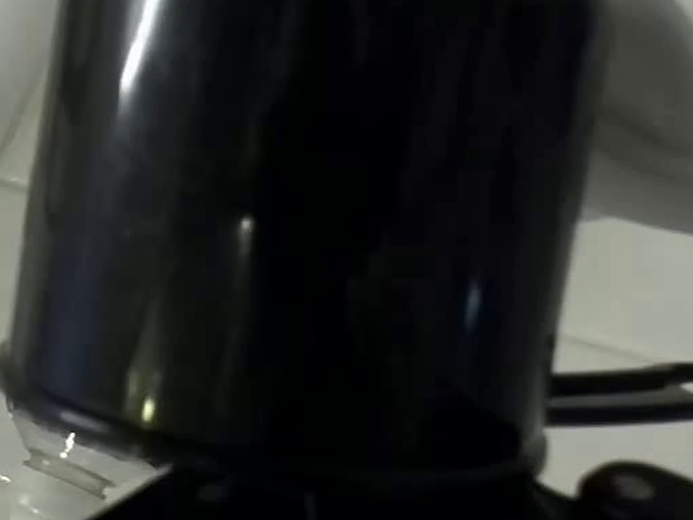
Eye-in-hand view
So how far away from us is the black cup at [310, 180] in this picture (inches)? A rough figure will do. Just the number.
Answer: 4
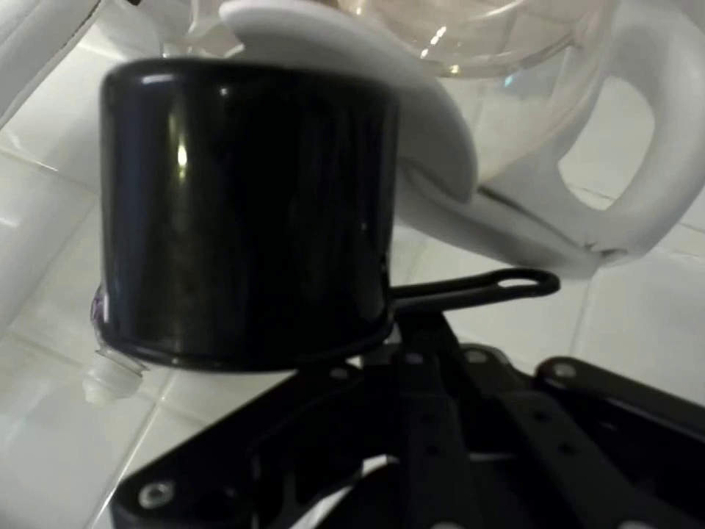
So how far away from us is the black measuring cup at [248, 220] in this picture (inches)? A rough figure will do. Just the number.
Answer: 4
